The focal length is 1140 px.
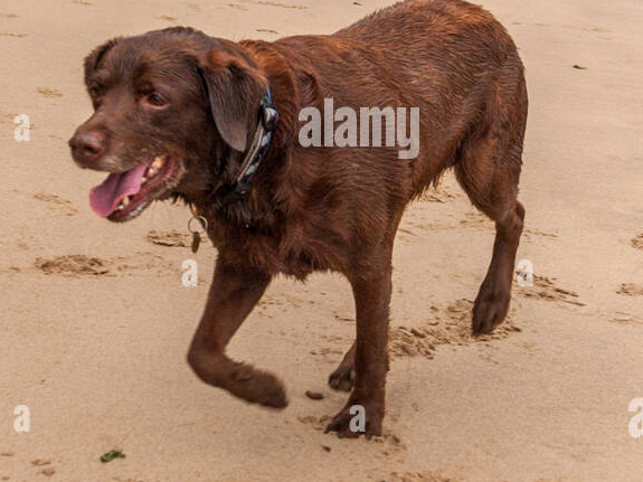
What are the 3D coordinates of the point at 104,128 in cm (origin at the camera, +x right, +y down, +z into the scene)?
(-50, -26, 266)

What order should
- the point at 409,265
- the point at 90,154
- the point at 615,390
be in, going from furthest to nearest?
1. the point at 409,265
2. the point at 615,390
3. the point at 90,154

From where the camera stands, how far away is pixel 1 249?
3829 mm

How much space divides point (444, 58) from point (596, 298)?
105 cm

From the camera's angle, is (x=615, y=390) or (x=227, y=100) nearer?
(x=227, y=100)

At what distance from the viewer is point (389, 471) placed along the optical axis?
2.92m

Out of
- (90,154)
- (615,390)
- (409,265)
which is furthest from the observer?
(409,265)

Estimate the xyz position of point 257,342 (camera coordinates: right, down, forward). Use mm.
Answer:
(-195, 312, 3551)

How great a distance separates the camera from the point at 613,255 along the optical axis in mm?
4287

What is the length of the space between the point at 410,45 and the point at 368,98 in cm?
48

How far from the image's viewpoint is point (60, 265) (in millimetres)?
3799

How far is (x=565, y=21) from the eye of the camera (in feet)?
24.7

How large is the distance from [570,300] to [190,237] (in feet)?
4.56

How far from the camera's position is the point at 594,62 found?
22.1 ft

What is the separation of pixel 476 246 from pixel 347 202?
1.60 meters

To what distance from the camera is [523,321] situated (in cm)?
380

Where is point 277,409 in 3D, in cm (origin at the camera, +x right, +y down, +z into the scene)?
(-11, 44, 304)

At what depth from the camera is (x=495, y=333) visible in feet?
12.2

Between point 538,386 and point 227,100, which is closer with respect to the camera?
point 227,100

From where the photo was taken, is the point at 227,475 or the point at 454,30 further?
the point at 454,30

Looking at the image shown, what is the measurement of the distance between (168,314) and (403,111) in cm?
103

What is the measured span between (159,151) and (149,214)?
1722 millimetres

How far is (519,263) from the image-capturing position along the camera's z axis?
4211mm
